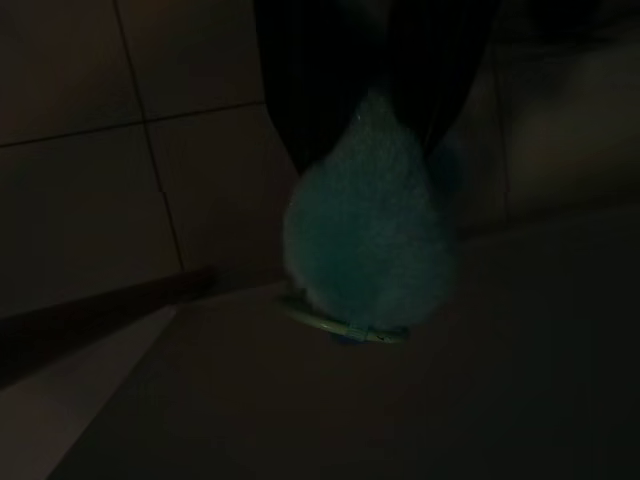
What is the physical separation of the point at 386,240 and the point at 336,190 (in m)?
0.014

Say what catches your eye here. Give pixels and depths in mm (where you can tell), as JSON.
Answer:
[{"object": "fluffy teal pom-pom fob", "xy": [371, 240], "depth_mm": 79}, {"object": "small ring", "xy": [344, 325]}]

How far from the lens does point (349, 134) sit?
7.6 cm

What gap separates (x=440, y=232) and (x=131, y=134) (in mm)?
639

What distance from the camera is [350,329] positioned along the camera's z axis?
86mm

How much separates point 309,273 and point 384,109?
0.036 metres

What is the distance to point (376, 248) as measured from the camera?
8.0 centimetres

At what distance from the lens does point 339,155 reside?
7.7 cm

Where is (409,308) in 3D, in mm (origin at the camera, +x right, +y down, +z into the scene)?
(19, 13, 83)

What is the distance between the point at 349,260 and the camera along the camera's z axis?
82 millimetres

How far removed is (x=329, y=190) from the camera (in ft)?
0.260

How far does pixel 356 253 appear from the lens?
0.266 ft

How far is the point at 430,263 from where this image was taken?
7.8 centimetres

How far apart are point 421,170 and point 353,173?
0.013 meters

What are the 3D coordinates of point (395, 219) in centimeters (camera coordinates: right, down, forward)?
(1.5, -0.5, 7.7)
